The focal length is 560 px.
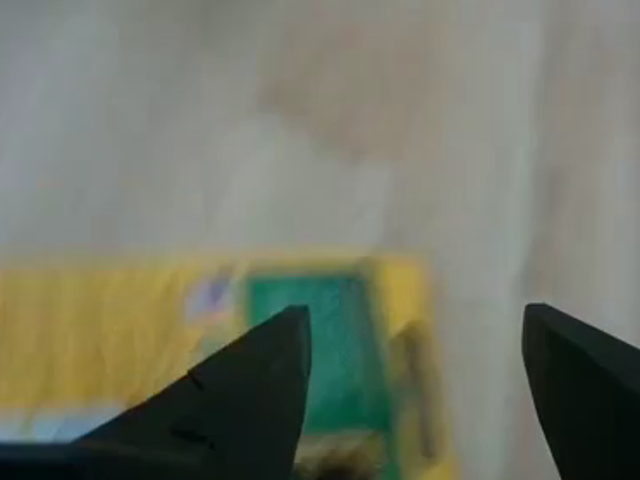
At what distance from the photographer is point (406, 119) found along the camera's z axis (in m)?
0.168

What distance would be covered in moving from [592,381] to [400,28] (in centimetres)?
13.8

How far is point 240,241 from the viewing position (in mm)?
139

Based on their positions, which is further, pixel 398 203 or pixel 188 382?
pixel 398 203

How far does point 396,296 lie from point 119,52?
0.307 ft

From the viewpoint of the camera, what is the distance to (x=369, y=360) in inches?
5.04

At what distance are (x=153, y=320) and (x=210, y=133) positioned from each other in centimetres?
5.3

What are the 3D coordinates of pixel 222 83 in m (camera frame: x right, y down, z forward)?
(-0.026, -0.042, 0.152)

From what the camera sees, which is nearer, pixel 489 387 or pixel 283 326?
pixel 283 326

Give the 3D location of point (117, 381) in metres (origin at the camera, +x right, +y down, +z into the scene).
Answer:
(-0.038, 0.027, 0.111)

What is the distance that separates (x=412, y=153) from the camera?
0.165m

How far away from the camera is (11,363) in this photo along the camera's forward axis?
107mm

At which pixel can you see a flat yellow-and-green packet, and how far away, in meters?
(143,350), 0.114 meters

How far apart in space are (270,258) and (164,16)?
7.3cm

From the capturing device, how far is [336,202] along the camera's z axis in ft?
0.496

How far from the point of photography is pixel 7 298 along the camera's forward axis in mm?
111

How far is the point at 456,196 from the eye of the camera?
16.5 cm

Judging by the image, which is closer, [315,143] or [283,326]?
[283,326]
